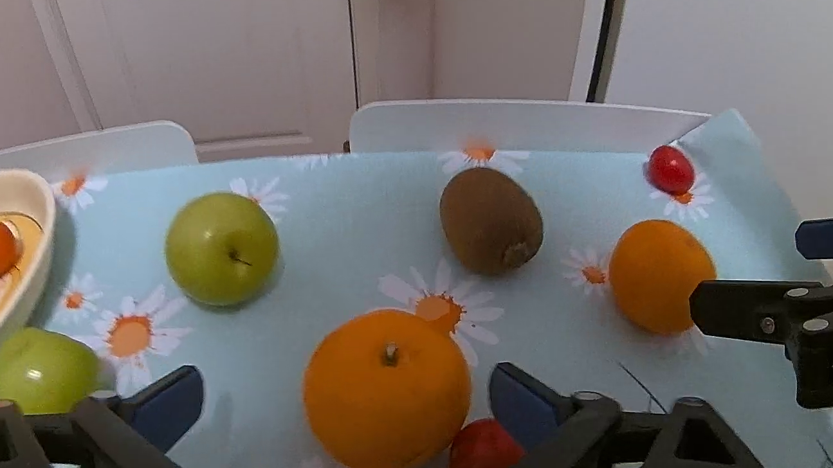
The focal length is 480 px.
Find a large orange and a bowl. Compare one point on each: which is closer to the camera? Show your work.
Large orange: at (386, 392), depth ≈ 14.9 cm
Bowl: at (33, 267), depth ≈ 21.3 cm
Depths: 14.9 < 21.3
Closer: large orange
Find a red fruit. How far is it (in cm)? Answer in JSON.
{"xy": [483, 453], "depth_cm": 15.1}
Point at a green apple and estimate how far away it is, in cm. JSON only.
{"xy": [42, 379], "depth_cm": 15.9}
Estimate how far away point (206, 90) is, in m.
1.18
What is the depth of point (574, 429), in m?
0.08
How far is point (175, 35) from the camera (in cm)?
105.1
